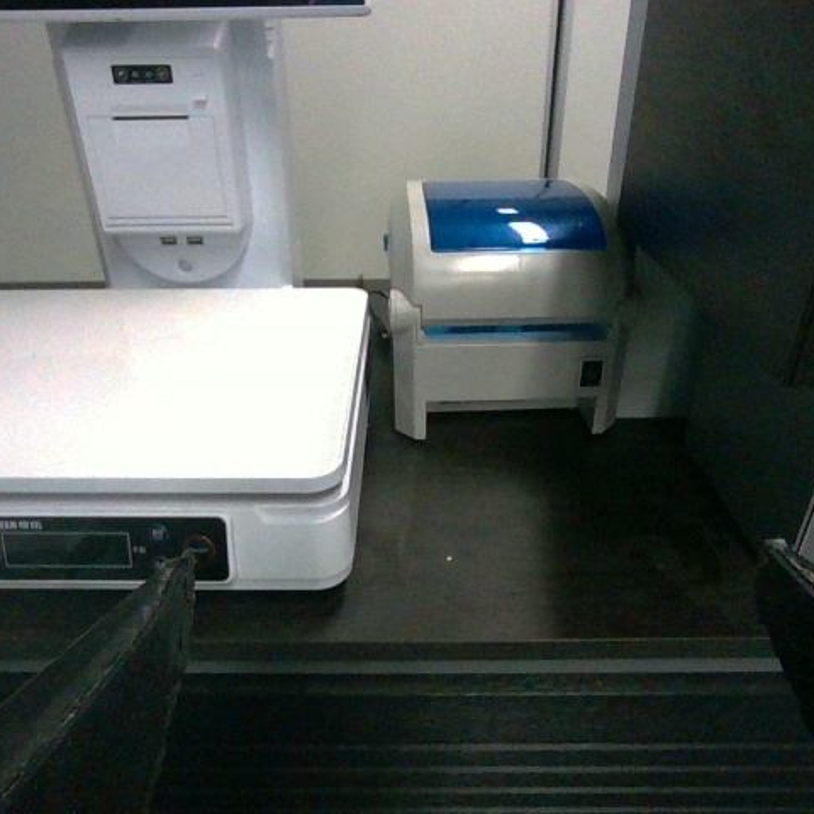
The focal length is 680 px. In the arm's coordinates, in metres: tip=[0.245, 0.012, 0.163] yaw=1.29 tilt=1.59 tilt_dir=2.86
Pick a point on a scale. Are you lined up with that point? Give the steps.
Scale: pixel (19, 484)
Spot straight below the gripper: below the picture
Error right in the picture ≈ -0.203 m
Error up in the picture ≈ 0.203 m
Picture right, in the arm's axes = (cos(yaw), sin(yaw)) = (cos(1.29), sin(1.29)) = (0.277, 0.961)
Picture up, in the arm's axes = (-sin(yaw), cos(yaw)) = (-0.961, 0.277)
Move = error right × picture right + error up × picture up = -0.203 × (0.277, 0.961) + 0.203 × (-0.961, 0.277) = (-0.251, -0.139) m
Goal = tip + move = (0.245, 0.012) + (-0.251, -0.139) = (-0.006, -0.127) m
Length of the move = √((-0.251)² + (-0.139)²) = 0.287 m
Lined up (within 0.02 m)? 0.287 ≥ 0.02, so no
